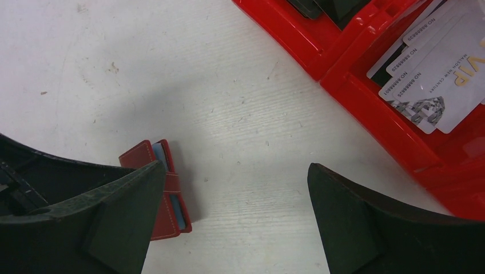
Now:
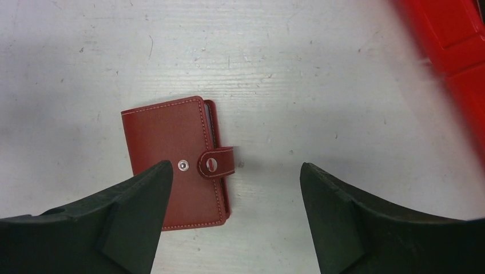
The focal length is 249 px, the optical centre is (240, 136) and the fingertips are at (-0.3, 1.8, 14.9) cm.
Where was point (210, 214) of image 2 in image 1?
[166, 228]
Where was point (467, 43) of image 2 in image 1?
[314, 60]
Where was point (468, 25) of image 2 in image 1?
[310, 47]
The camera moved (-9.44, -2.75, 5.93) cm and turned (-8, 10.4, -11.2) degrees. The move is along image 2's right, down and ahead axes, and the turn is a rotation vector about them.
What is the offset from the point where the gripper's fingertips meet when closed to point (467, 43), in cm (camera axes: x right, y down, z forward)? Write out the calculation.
Match in image 1: (314, 60)
Lens distortion: small
With the camera's turn undone = (314, 60) rotated by (8, -10.4, 11.2) degrees = (286, 36)
Disparity in x = 286 − 467 = -181 px
Pixels from centre = 286 − 240 = 46 px
Depth = (focal length × move right − pixels from centre × move ahead) / disparity = (249 × (-9.44) − 46 × 5.93) / (-181) = (-2350.56 − 272.78) / (-181) = -2623.34 / (-181) = 14.5 cm
Right of the camera ≈ 13.4 cm
Down from the camera ≈ -5.5 cm
Offset = (right, down, depth) − fingertips = (13.4, -5.5, 14.5) − (-0.3, 1.8, 14.9) = (13.7, -7.3, -0.4) cm
Between the fingers? no
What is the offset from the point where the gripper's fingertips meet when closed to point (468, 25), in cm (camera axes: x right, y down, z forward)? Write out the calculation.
Match in image 1: (310, 47)
Lens distortion: small
With the camera's turn undone = (310, 47) rotated by (8, -10.4, 11.2) degrees = (285, 22)
Disparity in x = 285 − 468 = -183 px
Pixels from centre = 285 − 240 = 45 px
Depth = (focal length × move right − pixels from centre × move ahead) / disparity = (249 × (-9.44) − 45 × 5.93) / (-183) = (-2350.56 − 266.85) / (-183) = -2617.41 / (-183) = 14.3 cm
Right of the camera = (x − centre x) × depth / focal length = (468 − 240) × 14.3 / 249 = 13.1 cm
Down from the camera = (y − centre y) × depth / focal length = (25 − 136) × 14.3 / 249 = -6.4 cm
Offset = (right, down, depth) − fingertips = (13.1, -6.4, 14.3) − (-0.3, 1.8, 14.9) = (13.4, -8.2, -0.6) cm
Between the fingers? no
